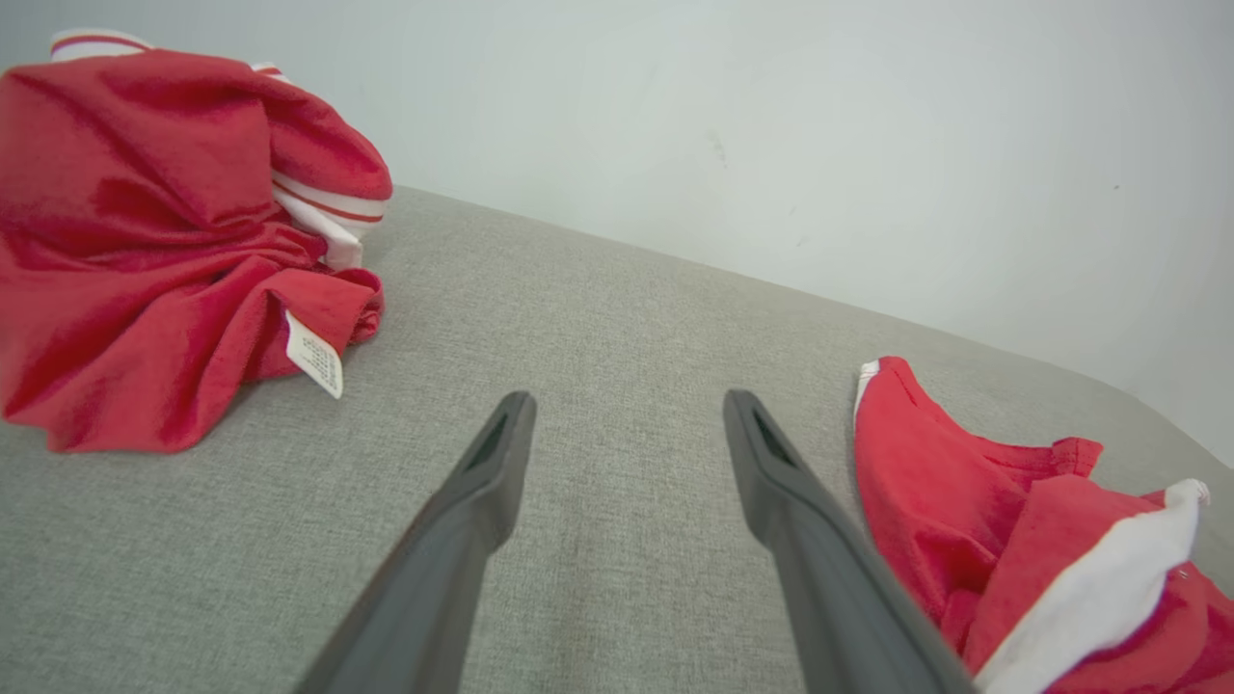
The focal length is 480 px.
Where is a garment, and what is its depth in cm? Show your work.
Position in the image: (160, 261)
Edge pixels: (196, 55), (196, 441)
Size in the image = 441 - 55 = 386 px
Physical size ≈ 14.1 cm
Depth = focal length × physical size / size in the image = 480 × 14.1 / 386 = 17.5 cm
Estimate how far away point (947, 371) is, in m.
0.38
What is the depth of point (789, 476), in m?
0.08
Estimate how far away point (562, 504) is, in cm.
18.5
